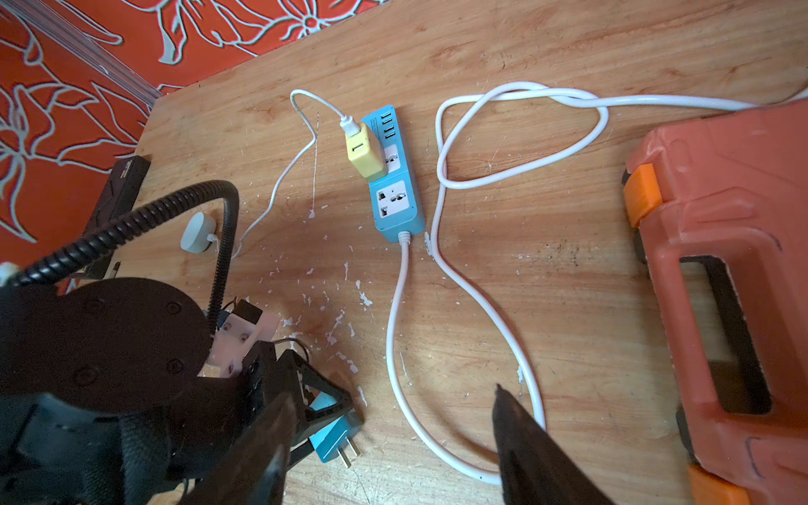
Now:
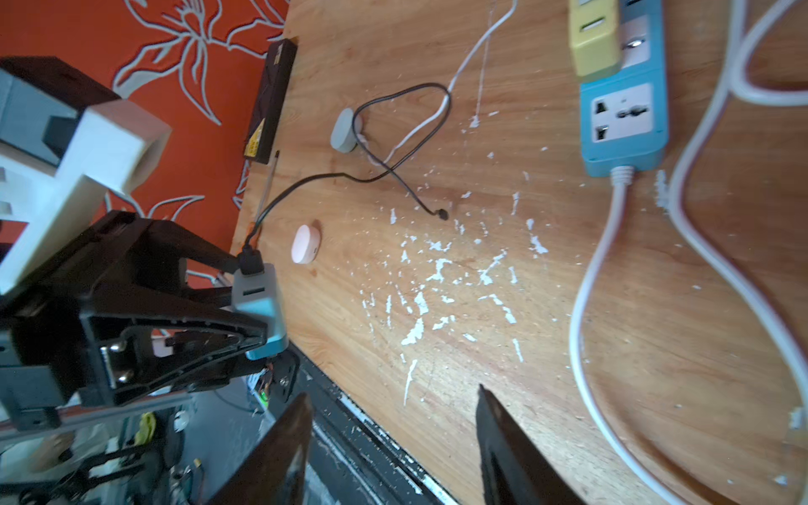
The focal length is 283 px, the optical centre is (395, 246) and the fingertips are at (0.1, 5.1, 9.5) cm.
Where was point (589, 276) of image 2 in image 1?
[393, 311]
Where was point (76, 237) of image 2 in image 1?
out of view
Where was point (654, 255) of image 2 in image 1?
[433, 288]
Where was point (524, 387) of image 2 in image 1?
[371, 430]
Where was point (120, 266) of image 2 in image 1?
out of view
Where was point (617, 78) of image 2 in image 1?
[387, 178]
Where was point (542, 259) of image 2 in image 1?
[370, 309]
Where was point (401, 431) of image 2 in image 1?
out of view
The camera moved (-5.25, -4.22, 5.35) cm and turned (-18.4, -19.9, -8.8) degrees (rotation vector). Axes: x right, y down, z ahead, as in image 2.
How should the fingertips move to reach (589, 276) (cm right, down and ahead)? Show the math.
In image 1: (393, 311)
Lens distortion: small
With the camera's turn undone = (393, 311) rotated by (18.4, 19.9, 8.8) degrees = (491, 226)
Disparity in x = 491 - 589 = -98 px
Pixels from centre = 491 - 395 = 96 px
Depth = (focal length * move right - pixels from centre * move ahead) / disparity = (283 * (-5.25) - 96 * 5.35) / (-98) = (-1485.75 - 513.6) / (-98) = -1999.35 / (-98) = 20.4 cm
Right of the camera = (x - centre x) * depth / focal length = (589 - 395) * 20.4 / 283 = 14.0 cm
Down from the camera = (y - centre y) * depth / focal length = (276 - 246) * 20.4 / 283 = 2.2 cm
From the fingertips = (right, down, depth) - fingertips = (14.0, 2.2, 20.4) - (0.1, 5.1, 9.5) = (13.9, -2.9, 10.9) cm
Between the fingers? no
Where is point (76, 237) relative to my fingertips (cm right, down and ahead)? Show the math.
In image 1: out of view, so can't triangulate
Depth by eye ~ 14.3 cm
Right of the camera = (x - centre x) * depth / focal length = (76 - 395) * 14.3 / 283 = -16.1 cm
Down from the camera = (y - centre y) * depth / focal length = (237 - 246) * 14.3 / 283 = -0.5 cm
From the fingertips = (right, down, depth) - fingertips = (-16.1, -0.5, 14.3) - (0.1, 5.1, 9.5) = (-16.2, -5.6, 4.8) cm
Between the fingers? no
